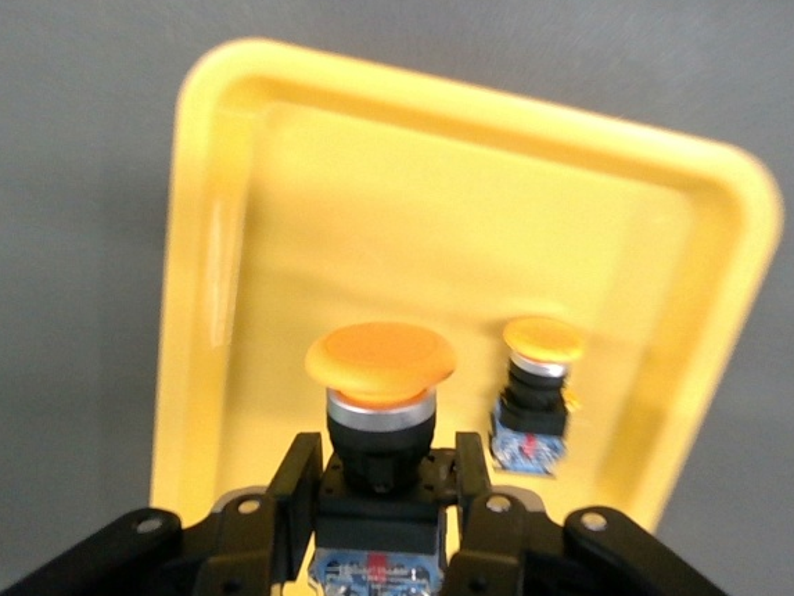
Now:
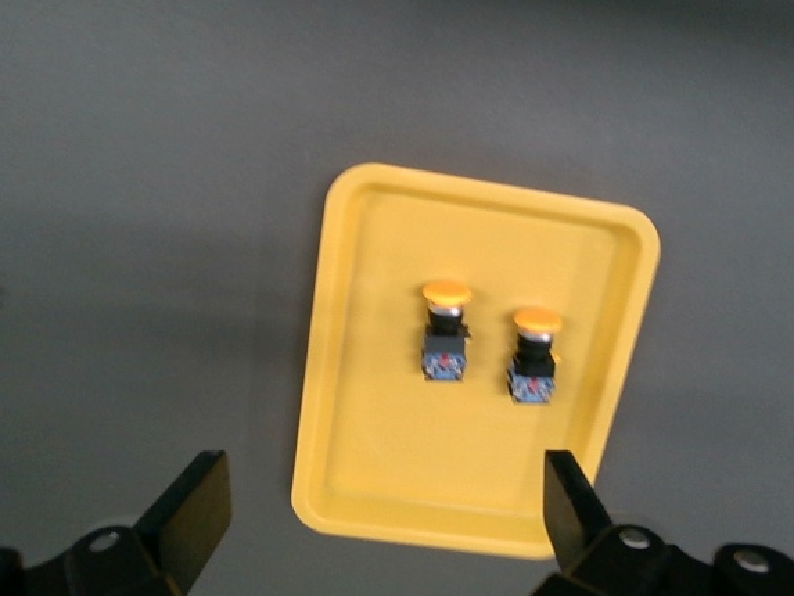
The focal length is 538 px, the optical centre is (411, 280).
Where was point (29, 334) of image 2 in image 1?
out of view
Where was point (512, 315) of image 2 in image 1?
[503, 326]
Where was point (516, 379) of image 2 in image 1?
[501, 433]
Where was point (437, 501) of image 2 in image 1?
hidden
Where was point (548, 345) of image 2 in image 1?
[559, 382]
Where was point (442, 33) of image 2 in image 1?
out of view
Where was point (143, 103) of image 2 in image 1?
out of view
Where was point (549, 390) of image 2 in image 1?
[555, 455]
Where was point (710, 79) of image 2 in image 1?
out of view
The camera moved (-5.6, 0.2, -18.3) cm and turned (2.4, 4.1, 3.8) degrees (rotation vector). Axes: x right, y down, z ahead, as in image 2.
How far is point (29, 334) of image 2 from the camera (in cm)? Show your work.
Match in image 1: out of view, so can't triangulate
Depth ≈ 46.6 cm
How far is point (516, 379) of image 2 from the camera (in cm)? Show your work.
Match in image 1: (501, 433)
Lens distortion: small
Without the rotation = (501, 433) rotated by (-2.4, -4.1, -3.8) degrees = (473, 451)
Disparity in y = 451 - 379 = 72 px
Pixels from centre = 451 - 280 = 171 px
Depth = (focal length × move down - pixels from centre × move ahead) / disparity = (538 × 0.2 - 171 × (-18.3)) / 72 = (107.6 - (-3129.3)) / 72 = 3236.9 / 72 = 45.0 cm
